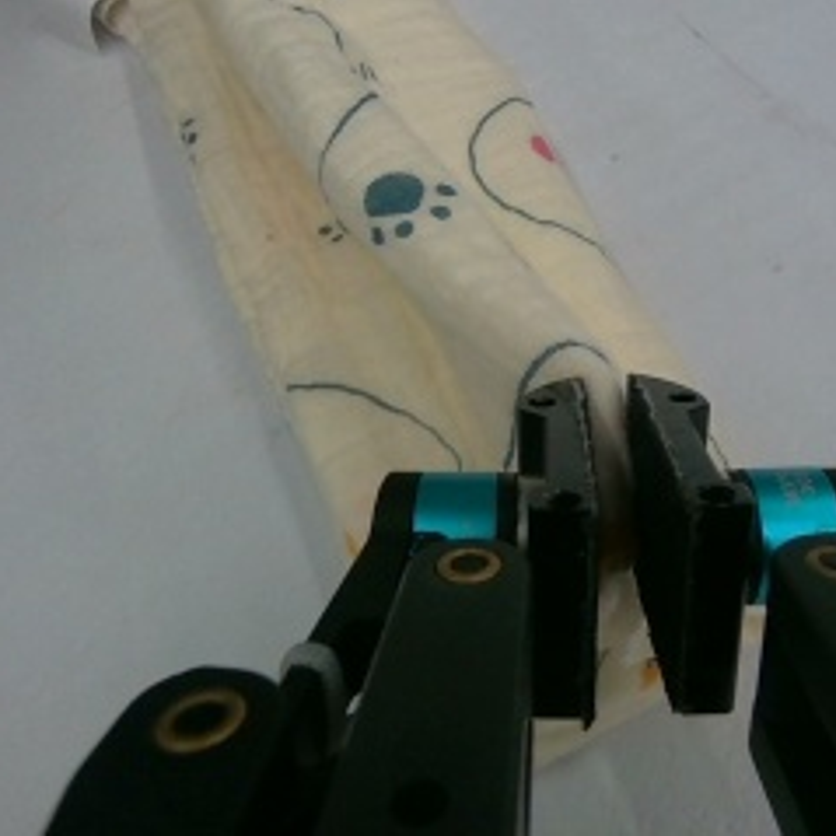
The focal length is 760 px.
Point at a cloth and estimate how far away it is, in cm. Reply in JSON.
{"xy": [431, 295], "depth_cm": 12.4}
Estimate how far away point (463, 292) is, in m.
0.12
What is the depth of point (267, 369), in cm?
16.5
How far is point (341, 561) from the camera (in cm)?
14.0
